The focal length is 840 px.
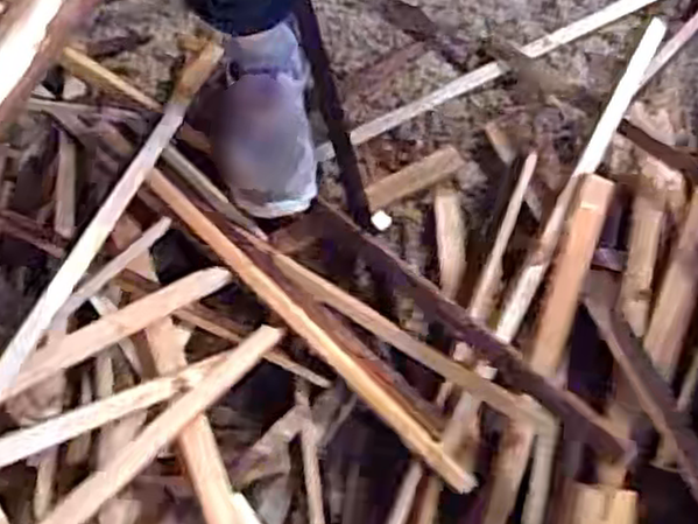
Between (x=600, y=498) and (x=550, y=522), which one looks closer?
(x=600, y=498)

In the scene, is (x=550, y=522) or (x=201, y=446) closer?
(x=201, y=446)

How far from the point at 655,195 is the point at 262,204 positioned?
1.315 feet

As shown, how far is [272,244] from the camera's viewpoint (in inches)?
33.75

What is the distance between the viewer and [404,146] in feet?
2.930

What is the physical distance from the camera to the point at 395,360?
84.1 cm

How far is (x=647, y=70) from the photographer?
2.910ft

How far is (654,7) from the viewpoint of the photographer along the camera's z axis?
90.8 cm

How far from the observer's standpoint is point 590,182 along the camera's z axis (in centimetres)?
82.7

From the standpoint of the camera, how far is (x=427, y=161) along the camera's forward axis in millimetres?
889

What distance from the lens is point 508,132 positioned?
896mm

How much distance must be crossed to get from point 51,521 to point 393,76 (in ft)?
1.805

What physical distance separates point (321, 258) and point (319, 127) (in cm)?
14.0

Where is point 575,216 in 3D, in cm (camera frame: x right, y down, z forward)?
(22.2, -4.7, 82.7)

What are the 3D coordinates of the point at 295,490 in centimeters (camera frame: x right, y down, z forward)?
(-5.2, 21.7, 84.1)

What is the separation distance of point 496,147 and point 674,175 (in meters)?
0.184

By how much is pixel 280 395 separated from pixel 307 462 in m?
0.102

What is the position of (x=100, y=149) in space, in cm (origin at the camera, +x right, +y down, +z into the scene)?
(-24.2, -11.1, 81.5)

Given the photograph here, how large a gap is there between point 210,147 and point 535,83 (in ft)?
1.171

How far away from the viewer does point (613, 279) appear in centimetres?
84.7
